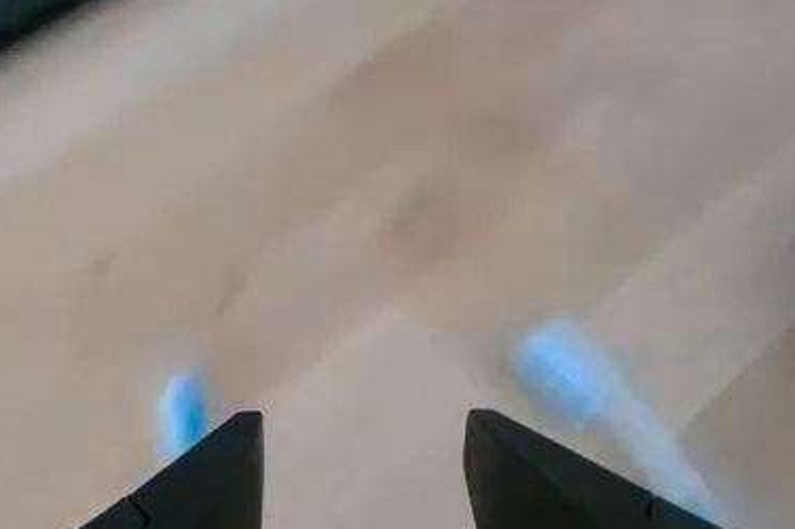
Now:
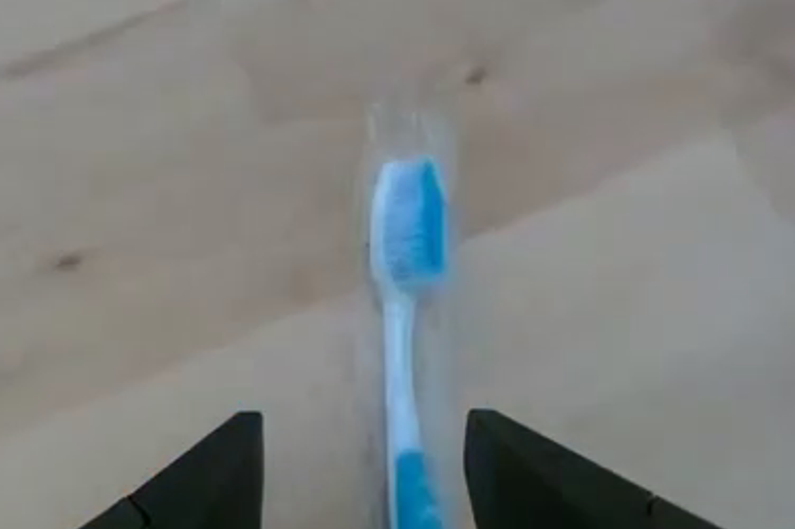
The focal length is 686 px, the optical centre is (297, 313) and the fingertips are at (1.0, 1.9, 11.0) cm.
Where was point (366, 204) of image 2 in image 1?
[157, 417]
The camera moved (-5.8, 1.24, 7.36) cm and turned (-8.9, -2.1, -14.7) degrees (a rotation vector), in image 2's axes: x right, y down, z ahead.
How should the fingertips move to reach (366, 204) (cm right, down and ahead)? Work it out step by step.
In image 1: (157, 417)
Lens distortion: small
Corrected for the turn = (157, 417) rotated by (8.9, 2.1, 14.7) degrees = (176, 275)
Disparity in x = 176 - 366 = -190 px
Pixels from centre = 176 - 297 = -121 px
Depth = (focal length * move right - pixels from centre * move ahead) / disparity = (686 * (-5.8) - (-121) * 7.36) / (-190) = (-3978.8 - (-890.56)) / (-190) = -3088.24 / (-190) = 16.3 cm
Right of the camera = (x - centre x) * depth / focal length = (366 - 297) * 16.3 / 686 = 1.6 cm
Down from the camera = (y - centre y) * depth / focal length = (204 - 313) * 16.3 / 686 = -2.6 cm
Offset = (right, down, depth) - fingertips = (1.6, -2.6, 16.3) - (1.0, 1.9, 11.0) = (0.6, -4.5, 5.3) cm
Between the fingers? no
